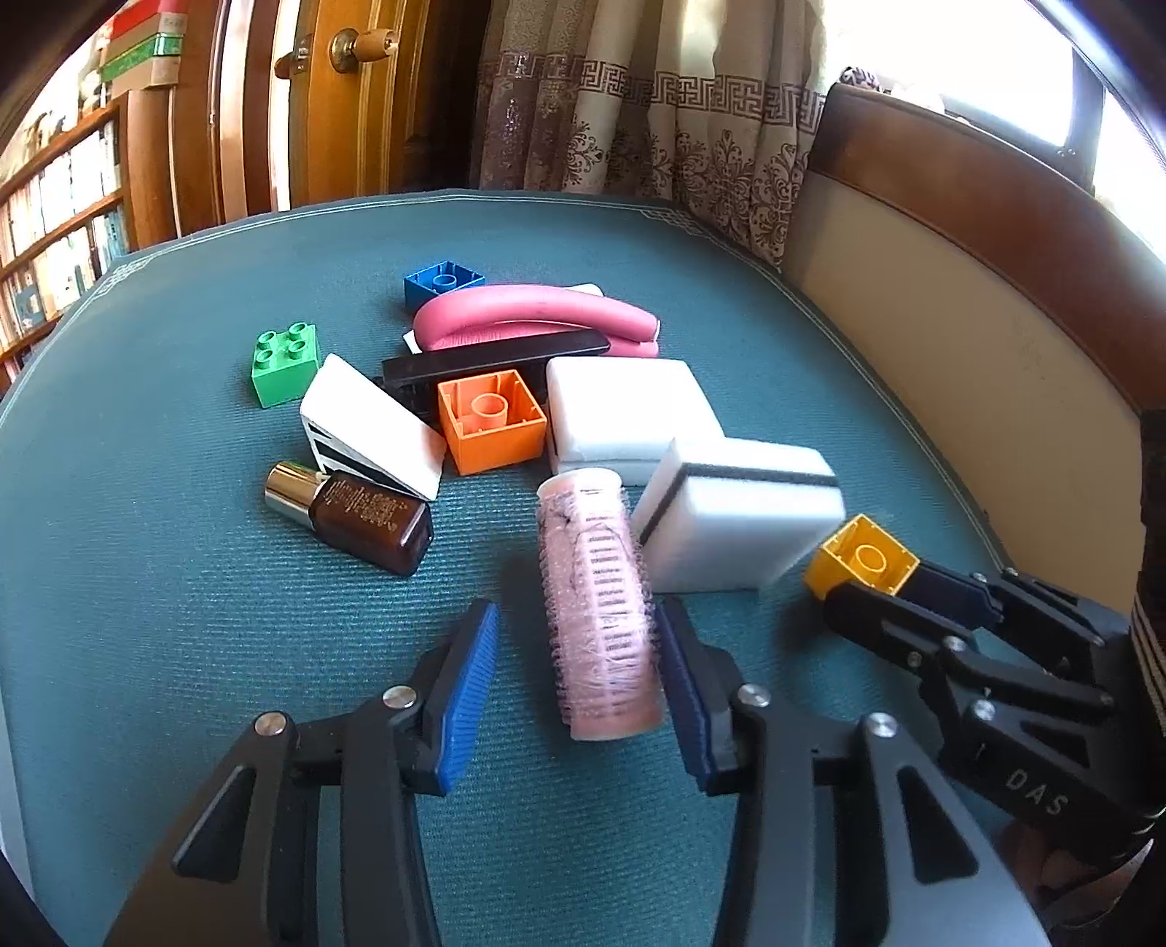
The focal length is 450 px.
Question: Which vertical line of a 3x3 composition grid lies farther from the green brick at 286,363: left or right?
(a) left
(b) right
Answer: b

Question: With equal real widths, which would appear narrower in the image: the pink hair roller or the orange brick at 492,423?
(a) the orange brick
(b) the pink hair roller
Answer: a

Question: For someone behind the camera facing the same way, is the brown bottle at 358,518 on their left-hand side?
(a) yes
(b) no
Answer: a

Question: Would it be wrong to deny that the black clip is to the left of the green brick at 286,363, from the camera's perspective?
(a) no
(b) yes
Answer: a

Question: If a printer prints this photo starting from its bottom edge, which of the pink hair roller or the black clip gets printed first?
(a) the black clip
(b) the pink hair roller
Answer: b

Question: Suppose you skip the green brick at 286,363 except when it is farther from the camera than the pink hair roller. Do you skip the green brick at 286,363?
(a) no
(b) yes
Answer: a

